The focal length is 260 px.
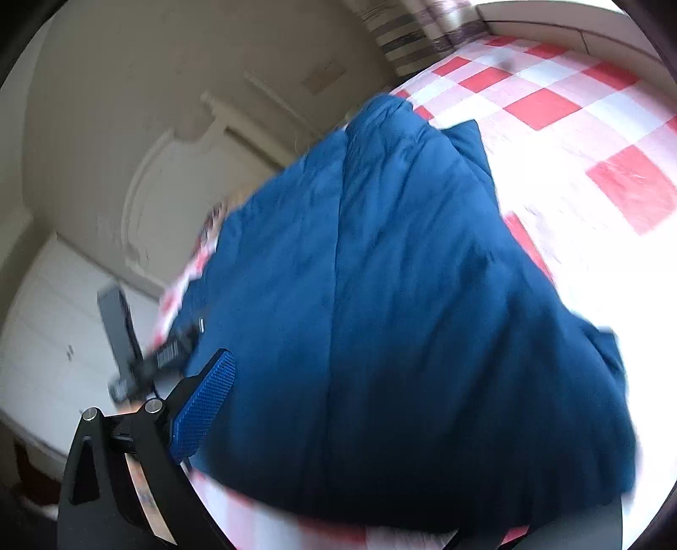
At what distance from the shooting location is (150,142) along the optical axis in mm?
931

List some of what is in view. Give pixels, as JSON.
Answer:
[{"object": "jacket", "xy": [381, 296]}]

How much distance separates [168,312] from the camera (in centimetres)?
58.2

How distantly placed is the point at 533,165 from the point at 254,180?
1.244 metres

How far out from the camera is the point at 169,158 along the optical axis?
0.992m

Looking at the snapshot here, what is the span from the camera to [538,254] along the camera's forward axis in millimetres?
101

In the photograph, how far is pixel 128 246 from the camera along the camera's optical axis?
4.628 feet

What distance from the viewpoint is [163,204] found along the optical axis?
1199 mm

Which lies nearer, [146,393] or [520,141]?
[520,141]

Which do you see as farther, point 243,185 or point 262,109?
point 243,185

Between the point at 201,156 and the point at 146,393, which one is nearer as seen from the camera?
the point at 146,393

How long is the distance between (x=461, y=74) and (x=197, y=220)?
4.794 ft

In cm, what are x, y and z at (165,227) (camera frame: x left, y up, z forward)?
(108.4, 33.1, 133.0)

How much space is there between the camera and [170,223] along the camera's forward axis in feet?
4.301

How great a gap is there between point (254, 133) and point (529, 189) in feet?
3.750

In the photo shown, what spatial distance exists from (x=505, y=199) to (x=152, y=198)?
5.307 feet

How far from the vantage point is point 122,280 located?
1.702 m

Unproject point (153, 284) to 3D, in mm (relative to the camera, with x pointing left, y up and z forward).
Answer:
(1537, -23, 1743)
